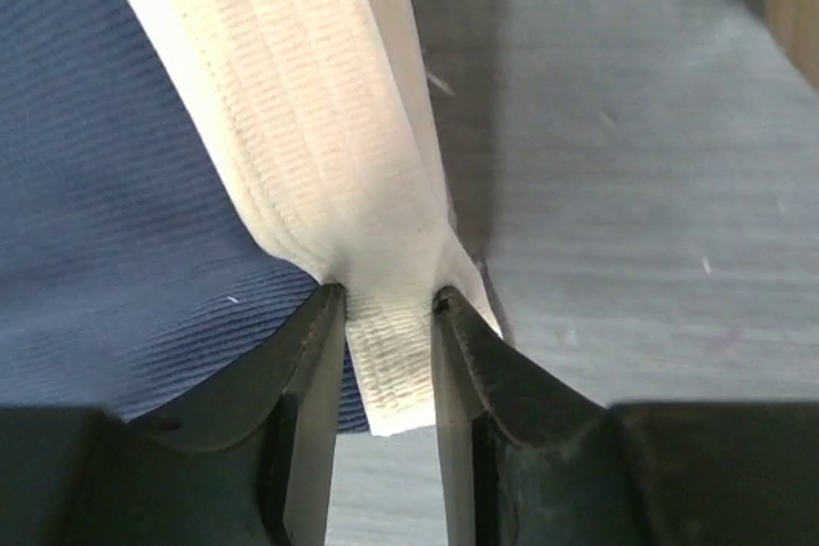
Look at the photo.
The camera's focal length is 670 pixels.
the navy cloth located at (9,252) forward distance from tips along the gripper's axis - 0.010 metres
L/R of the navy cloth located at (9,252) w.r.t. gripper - Left
